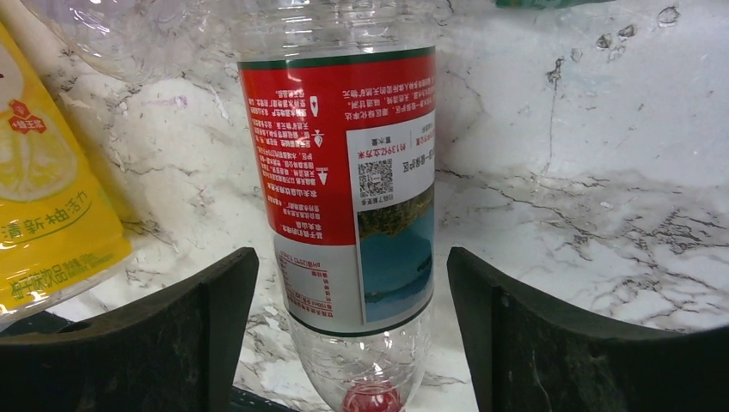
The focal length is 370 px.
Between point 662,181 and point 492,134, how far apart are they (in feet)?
0.221

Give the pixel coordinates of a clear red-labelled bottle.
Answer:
[348, 190]

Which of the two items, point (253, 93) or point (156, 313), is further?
point (253, 93)

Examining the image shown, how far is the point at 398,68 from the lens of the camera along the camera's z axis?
0.324 feet

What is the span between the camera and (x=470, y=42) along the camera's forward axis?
0.138m

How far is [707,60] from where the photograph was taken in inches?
4.89

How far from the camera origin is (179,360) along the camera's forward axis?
87 millimetres

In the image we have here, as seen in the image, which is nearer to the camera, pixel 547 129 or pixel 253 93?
pixel 253 93

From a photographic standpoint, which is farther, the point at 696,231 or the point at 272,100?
the point at 696,231

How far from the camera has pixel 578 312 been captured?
0.082 meters

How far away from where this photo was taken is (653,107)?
0.438 ft

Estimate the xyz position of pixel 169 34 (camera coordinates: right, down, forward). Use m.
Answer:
(-0.088, -0.078, 0.164)

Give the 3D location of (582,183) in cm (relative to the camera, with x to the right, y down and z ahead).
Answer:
(8.7, -1.0, 15.0)

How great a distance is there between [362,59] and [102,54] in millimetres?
154

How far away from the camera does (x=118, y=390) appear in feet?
0.216

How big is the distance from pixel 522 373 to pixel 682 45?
0.124 metres

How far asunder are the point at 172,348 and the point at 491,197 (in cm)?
13.1

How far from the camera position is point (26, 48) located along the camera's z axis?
0.604 ft
